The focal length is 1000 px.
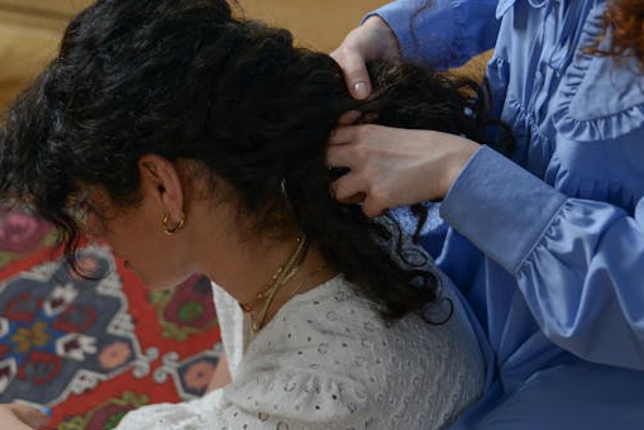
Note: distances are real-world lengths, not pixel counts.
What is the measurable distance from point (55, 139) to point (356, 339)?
40cm

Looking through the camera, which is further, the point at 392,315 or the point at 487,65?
the point at 487,65

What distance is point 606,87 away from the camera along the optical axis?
3.42 feet

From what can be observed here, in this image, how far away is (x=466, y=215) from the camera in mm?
1049

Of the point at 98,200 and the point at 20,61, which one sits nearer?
the point at 98,200

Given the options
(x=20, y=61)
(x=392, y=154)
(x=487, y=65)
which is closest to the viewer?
(x=392, y=154)

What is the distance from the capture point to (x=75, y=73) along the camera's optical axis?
1.07 metres

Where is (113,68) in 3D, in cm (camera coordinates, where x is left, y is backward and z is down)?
(22, -105, -15)

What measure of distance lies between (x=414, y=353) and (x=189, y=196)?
0.31 meters

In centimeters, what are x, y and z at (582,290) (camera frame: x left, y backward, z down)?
(-27, -103, 8)

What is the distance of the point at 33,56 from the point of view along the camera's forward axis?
3.00 m

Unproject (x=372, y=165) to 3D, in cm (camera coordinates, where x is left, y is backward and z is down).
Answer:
(-5, -105, -5)

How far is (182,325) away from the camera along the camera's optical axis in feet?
7.12

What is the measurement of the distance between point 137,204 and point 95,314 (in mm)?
1126

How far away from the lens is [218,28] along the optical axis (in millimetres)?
1084

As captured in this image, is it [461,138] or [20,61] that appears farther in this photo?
[20,61]

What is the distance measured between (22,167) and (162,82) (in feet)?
0.70

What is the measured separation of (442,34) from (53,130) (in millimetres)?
573

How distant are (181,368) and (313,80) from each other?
1.11 m

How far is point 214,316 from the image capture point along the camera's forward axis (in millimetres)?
2184

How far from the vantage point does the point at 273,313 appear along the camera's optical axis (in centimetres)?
121

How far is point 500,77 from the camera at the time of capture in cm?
130

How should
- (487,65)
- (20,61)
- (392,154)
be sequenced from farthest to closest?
(20,61) > (487,65) > (392,154)
